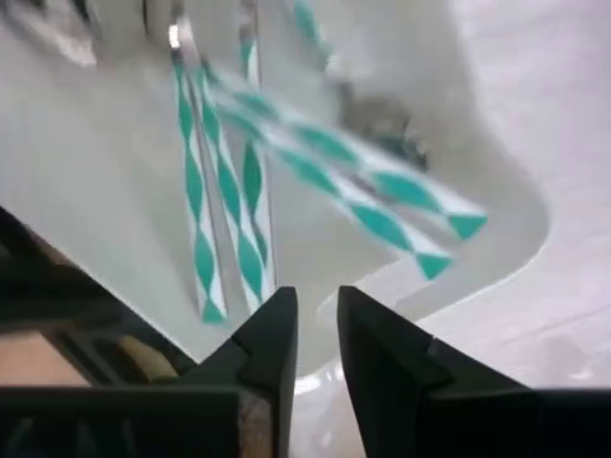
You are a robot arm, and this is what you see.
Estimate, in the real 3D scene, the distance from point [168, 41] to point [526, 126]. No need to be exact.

Roughly 17 centimeters.

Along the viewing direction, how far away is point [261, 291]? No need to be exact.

Roughly 19 centimeters.

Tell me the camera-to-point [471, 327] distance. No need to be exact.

Roughly 29 centimeters.

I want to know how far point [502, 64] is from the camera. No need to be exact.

Roughly 19 centimeters.

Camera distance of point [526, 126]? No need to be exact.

Roughly 21 centimeters.

